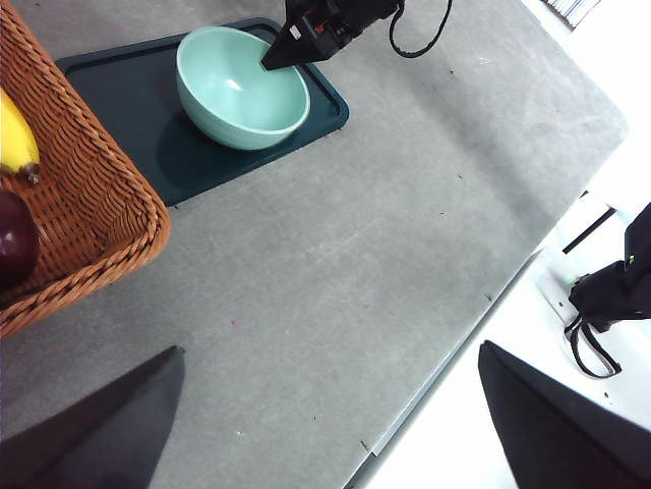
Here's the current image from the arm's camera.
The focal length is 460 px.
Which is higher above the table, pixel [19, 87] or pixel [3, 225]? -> Pixel [3, 225]
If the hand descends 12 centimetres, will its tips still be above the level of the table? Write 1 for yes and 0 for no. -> 1
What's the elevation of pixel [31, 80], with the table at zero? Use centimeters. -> 5.1 centimetres
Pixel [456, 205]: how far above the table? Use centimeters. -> 0.0 centimetres
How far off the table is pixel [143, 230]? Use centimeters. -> 5.8 centimetres
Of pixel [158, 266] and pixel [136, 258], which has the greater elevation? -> Pixel [136, 258]
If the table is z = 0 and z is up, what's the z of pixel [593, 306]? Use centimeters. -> 2.8 centimetres
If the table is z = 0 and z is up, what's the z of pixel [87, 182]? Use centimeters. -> 3.6 centimetres
